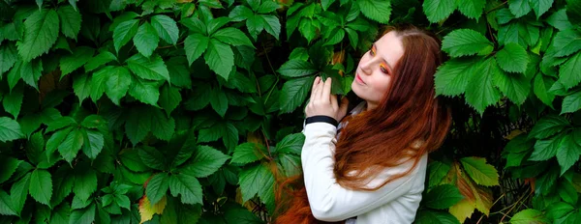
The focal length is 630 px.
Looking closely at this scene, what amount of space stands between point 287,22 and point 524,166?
0.89 meters

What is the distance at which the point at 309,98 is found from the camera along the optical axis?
202 centimetres

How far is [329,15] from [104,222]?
0.94m

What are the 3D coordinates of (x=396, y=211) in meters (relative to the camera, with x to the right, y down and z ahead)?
(0.32, 0.30, 1.88)

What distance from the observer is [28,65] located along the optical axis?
73.4 inches

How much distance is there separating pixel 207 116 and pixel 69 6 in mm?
528

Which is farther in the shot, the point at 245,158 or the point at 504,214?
the point at 504,214

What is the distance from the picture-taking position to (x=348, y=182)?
1.78 m

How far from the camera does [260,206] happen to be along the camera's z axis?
88.2 inches

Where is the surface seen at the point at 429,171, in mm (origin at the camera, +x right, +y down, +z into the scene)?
(457, 196, 2076)

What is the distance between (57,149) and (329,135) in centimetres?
81

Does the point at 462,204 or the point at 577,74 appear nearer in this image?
the point at 577,74

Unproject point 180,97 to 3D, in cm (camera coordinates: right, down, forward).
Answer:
(-32, -4, 186)

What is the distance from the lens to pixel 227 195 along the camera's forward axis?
2127 millimetres

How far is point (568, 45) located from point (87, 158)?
1445 millimetres

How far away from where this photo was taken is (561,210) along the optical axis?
194 cm

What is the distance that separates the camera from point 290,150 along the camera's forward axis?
1894mm

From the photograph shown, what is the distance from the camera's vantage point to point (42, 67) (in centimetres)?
187

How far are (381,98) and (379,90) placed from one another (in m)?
0.03

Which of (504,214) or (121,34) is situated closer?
(121,34)

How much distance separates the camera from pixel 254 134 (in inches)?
82.2
